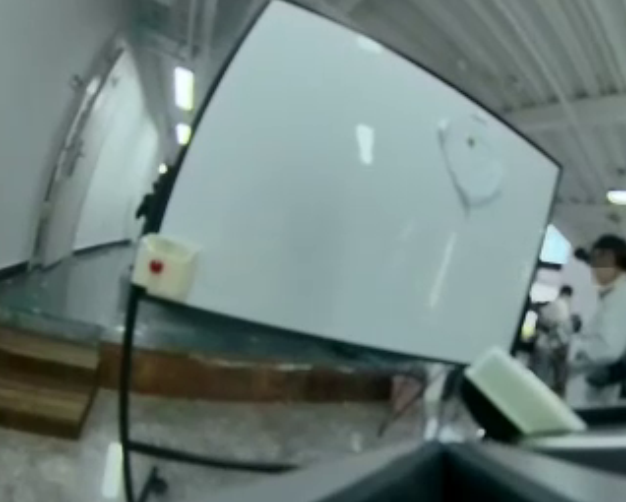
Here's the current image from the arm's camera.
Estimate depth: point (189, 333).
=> Around 216.9 centimetres
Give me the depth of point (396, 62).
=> Around 86.7 centimetres
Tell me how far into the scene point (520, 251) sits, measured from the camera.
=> Around 91.2 centimetres
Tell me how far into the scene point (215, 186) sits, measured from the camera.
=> Around 82.6 centimetres
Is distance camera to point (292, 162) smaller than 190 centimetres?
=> Yes
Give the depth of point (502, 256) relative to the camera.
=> Around 90.3 centimetres
